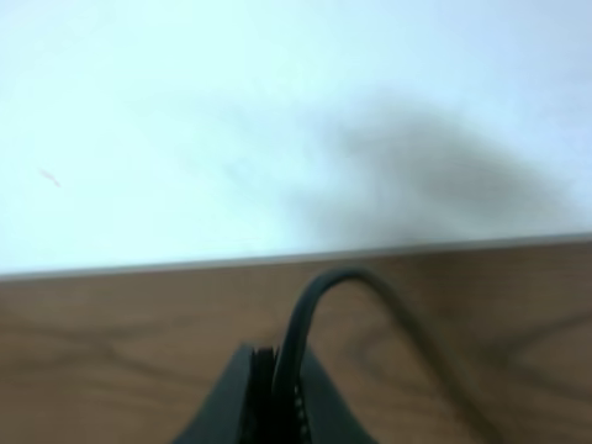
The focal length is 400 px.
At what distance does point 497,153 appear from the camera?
283 mm

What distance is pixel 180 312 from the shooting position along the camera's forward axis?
1.370 ft

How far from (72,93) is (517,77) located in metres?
0.29

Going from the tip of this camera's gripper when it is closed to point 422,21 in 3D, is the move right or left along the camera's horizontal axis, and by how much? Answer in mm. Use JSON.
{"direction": "right", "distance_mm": 73}

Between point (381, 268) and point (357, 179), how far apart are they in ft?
0.34

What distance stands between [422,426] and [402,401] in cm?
2.1

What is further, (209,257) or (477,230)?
(209,257)

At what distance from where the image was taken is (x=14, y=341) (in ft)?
1.53

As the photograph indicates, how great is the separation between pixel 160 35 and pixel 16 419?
1.369 feet

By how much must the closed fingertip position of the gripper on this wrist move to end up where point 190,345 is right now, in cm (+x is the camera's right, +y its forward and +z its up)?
(-9.9, 29.6, -8.9)

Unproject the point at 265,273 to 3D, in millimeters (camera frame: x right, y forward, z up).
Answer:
(-32, 416, -53)

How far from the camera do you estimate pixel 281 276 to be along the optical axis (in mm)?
407

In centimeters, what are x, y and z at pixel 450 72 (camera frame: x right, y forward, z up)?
(9.0, 23.7, 8.7)

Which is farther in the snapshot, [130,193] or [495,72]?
[130,193]

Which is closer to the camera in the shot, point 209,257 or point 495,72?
point 495,72

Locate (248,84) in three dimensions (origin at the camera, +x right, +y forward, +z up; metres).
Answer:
(-0.031, 0.257, 0.089)

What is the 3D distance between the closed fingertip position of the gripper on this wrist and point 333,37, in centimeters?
19.2

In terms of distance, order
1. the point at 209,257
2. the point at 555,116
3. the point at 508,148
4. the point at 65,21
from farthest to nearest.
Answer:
the point at 209,257 → the point at 508,148 → the point at 555,116 → the point at 65,21

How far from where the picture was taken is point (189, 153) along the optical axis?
1.031 feet

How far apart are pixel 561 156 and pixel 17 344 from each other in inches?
22.76

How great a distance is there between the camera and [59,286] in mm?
495

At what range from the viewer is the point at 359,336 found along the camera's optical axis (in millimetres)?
350

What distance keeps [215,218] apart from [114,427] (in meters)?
0.22

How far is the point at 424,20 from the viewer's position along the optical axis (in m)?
0.21

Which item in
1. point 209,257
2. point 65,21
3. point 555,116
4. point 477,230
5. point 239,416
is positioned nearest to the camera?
point 239,416

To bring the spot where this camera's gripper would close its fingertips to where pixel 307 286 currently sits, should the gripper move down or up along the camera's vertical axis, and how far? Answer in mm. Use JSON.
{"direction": "down", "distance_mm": 28}

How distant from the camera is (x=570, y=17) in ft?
0.68
